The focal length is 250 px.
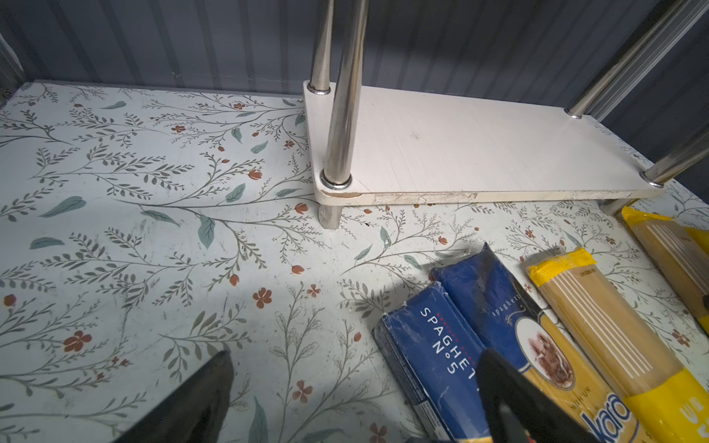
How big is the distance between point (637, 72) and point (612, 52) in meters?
0.101

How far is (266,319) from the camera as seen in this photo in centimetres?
21.4

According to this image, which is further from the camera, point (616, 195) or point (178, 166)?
point (616, 195)

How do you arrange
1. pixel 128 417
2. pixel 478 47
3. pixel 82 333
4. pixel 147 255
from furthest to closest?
pixel 478 47 > pixel 147 255 > pixel 82 333 > pixel 128 417

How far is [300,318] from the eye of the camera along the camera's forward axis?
220 millimetres

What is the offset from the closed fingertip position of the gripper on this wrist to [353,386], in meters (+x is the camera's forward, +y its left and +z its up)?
(0.103, 0.000, -0.072)

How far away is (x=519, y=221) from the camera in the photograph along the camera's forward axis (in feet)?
1.150

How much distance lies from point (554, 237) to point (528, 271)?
98mm

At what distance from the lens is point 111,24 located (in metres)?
0.343

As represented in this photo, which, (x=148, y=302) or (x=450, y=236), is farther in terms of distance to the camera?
(x=450, y=236)

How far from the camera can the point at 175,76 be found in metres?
0.407

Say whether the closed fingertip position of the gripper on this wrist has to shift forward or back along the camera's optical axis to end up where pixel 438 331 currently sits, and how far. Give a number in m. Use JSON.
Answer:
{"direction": "forward", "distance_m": 0.101}

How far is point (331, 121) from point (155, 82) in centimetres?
40.3

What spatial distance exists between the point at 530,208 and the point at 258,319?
39.2 cm

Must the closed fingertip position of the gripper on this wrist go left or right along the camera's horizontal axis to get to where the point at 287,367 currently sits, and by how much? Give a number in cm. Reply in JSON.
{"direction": "left", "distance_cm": 5.3}

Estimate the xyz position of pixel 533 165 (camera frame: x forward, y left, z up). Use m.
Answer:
(0.320, -0.230, 0.066)

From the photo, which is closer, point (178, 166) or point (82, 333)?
point (82, 333)

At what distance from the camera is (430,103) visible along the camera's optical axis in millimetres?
365

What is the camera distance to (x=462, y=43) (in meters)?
0.475

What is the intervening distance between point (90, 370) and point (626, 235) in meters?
0.637

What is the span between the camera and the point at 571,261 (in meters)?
0.288

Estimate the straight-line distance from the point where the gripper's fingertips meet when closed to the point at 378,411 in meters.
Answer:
0.130

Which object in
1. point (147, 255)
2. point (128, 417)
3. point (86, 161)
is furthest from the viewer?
point (86, 161)

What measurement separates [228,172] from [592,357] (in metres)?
0.430

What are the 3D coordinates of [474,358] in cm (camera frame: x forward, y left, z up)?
(19.0, -9.1, -9.9)

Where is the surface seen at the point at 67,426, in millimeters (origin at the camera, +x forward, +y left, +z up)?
(156, 180, -121)

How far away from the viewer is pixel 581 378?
21.1 centimetres
